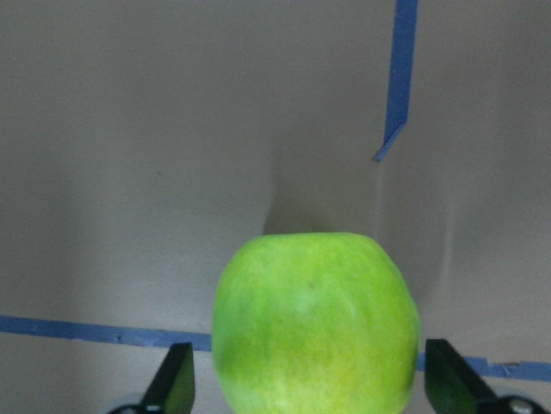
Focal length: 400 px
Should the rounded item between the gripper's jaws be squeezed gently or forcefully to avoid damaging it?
Gently
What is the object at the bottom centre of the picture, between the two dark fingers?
A green apple
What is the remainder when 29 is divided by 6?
The remainder is 5
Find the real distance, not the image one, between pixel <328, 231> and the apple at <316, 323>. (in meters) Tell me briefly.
Just about 0.069 m.
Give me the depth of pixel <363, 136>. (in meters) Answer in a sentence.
Pixel <363, 136> sits about 0.190 m away.
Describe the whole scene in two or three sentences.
A green apple sits between two dark gripper fingers at the bottom of the view. Behind it is a plain grey surface marked with strips of blue tape, one running across the lower part and another coming down from the top.
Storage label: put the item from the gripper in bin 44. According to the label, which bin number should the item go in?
The item should go in bin 44.
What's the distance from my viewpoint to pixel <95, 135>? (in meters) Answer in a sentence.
I'd estimate 0.205 m.
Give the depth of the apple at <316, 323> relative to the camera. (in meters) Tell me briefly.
Estimated at 0.136 m.
